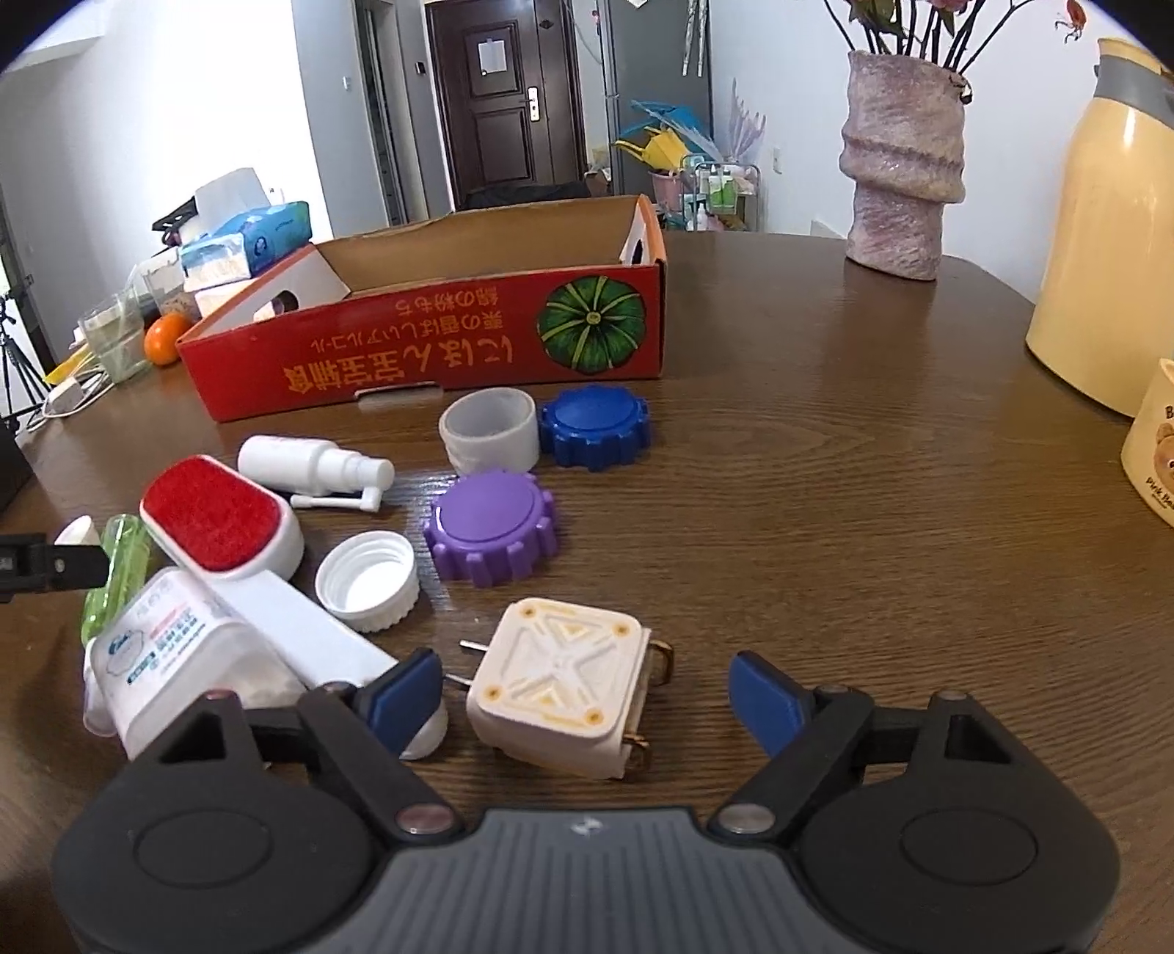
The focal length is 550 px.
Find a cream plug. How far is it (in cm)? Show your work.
Pixel: (562, 687)
Endpoints: (482, 659), (643, 709)
Span in pixels = √((643 − 482)² + (709 − 659)²) = 169 px
True span ≈ 4.5 cm
Distance = focal length × true span ÷ span in pixels = 550 × 4.5 ÷ 169 = 14.6 cm
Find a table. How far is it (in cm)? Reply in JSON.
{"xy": [844, 514], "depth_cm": 21.8}
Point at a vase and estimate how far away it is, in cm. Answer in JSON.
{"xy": [903, 158], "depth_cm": 35.9}
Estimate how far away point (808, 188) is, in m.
1.25
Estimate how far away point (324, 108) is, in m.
1.95
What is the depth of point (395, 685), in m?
0.11
